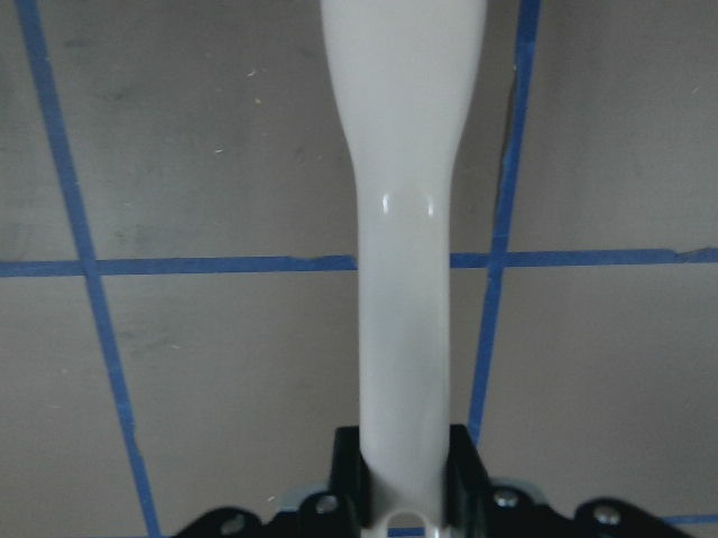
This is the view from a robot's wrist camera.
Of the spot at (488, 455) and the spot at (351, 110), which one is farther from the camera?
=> Checking the spot at (351, 110) against the spot at (488, 455), the farther from the camera turns out to be the spot at (488, 455).
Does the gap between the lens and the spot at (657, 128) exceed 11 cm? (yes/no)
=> yes
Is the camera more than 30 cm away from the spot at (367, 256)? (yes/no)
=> no
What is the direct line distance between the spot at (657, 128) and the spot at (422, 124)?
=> The actual distance between the spot at (657, 128) and the spot at (422, 124) is close to 20.3 cm.
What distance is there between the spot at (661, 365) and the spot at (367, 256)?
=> The Euclidean distance from the spot at (661, 365) to the spot at (367, 256) measures 29.2 cm.
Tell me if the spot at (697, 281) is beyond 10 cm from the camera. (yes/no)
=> yes
